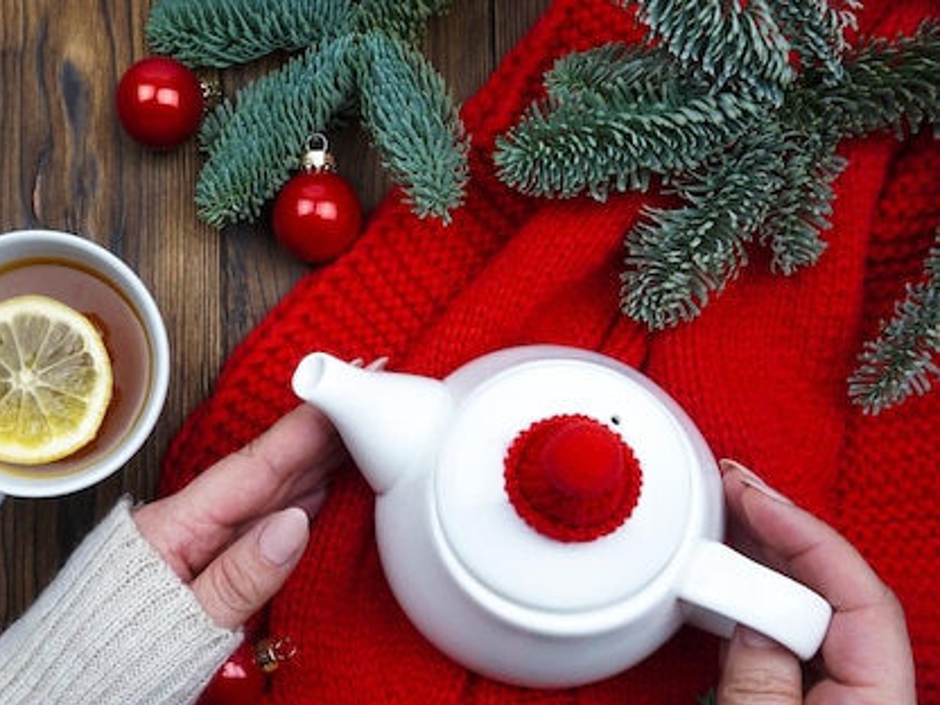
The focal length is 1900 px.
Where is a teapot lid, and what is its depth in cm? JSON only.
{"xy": [568, 480], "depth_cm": 56.2}
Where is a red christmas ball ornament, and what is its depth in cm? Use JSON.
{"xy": [317, 209], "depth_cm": 66.9}
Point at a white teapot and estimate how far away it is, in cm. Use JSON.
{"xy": [550, 514], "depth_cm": 57.5}
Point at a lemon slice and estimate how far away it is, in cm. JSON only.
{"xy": [25, 380], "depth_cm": 65.0}
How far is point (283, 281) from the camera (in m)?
0.698
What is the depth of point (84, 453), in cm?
65.8
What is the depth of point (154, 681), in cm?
63.0
